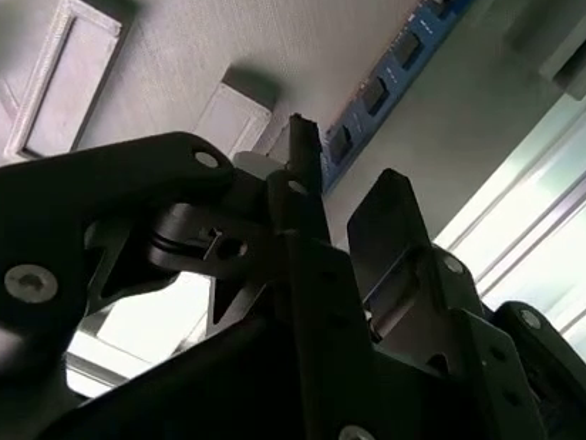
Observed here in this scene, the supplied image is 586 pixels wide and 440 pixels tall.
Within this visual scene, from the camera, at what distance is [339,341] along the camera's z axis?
0.079 meters

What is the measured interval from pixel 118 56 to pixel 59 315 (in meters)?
0.119

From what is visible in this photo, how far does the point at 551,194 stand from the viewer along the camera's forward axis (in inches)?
7.59

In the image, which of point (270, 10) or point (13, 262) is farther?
point (270, 10)

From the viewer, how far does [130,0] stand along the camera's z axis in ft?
0.521

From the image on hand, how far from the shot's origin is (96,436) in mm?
61

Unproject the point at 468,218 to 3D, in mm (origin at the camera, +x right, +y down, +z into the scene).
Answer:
(62, -1, 199)

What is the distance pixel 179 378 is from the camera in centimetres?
7.1

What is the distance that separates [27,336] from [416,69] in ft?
0.367

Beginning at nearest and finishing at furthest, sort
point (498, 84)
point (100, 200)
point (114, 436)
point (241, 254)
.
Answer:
1. point (114, 436)
2. point (100, 200)
3. point (241, 254)
4. point (498, 84)

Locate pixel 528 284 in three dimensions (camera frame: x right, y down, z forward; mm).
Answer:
(90, 24, 213)

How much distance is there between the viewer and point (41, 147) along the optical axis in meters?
0.174

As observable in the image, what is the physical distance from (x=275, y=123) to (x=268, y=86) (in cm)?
1.2

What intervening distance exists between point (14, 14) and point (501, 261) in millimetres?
181

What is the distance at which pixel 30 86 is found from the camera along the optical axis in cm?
16.1

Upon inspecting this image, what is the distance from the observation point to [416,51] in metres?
0.143

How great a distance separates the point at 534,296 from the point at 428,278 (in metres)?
0.122

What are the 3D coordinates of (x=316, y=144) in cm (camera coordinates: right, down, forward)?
(0.6, -1.8, 13.6)

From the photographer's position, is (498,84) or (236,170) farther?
(498,84)

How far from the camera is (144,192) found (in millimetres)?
94

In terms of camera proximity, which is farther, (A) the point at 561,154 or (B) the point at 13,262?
(A) the point at 561,154

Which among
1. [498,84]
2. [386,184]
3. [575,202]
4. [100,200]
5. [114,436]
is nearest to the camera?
[114,436]
